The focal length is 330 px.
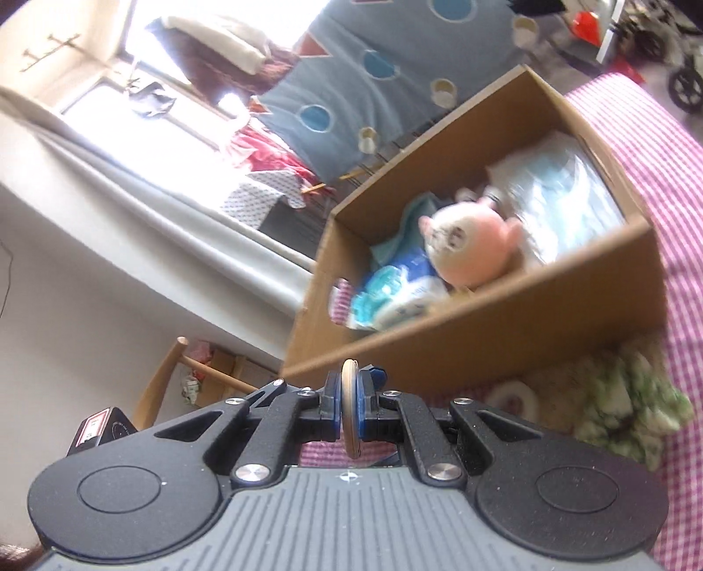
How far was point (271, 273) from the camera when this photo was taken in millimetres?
1278

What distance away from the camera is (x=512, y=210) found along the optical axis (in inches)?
11.85

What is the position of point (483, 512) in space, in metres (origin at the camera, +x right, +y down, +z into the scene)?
(0.025, 0.040, 0.048)

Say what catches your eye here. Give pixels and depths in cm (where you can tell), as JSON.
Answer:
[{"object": "pink checked tablecloth", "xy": [659, 145]}, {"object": "box", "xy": [549, 308], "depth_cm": 16.5}, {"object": "green-white crumpled cloth", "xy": [624, 395], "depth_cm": 12.9}, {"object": "puff", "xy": [350, 413]}]

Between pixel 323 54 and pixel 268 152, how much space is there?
2.631 feet

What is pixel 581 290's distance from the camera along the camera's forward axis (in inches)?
5.82

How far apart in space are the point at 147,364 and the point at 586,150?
1778 mm

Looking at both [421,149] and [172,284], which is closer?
[421,149]

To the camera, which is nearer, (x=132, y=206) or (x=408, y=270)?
(x=408, y=270)

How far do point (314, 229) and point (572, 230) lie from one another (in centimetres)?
153.2

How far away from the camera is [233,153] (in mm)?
1950

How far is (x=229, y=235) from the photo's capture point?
4.008 ft

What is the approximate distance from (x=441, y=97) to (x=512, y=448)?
5.729ft

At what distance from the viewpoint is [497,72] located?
1.173 m

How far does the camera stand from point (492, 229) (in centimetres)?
27.7

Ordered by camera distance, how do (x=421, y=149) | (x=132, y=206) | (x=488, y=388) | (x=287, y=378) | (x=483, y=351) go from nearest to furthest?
(x=483, y=351) < (x=488, y=388) < (x=287, y=378) < (x=421, y=149) < (x=132, y=206)

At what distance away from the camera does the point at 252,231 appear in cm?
128.7

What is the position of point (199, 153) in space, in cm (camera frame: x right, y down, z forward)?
(-109.4, -106.8, 205.2)
